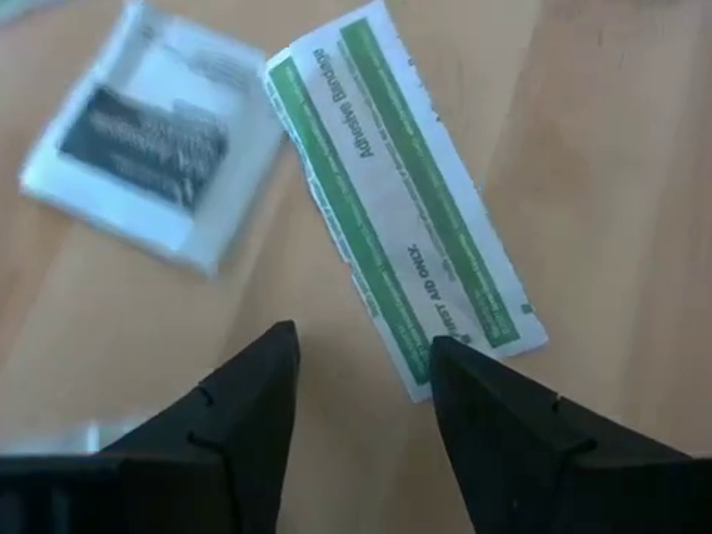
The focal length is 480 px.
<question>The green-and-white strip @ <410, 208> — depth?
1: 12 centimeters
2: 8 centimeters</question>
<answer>1</answer>
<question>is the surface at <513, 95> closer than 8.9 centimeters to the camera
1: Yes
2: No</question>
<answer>2</answer>
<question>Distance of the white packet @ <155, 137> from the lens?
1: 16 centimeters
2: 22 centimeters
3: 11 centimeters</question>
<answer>3</answer>
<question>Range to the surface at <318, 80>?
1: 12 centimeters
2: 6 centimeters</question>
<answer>1</answer>
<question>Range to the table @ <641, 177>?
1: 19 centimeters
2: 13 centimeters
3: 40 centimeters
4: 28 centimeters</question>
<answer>2</answer>
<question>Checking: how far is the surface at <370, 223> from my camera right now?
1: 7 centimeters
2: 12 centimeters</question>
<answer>2</answer>
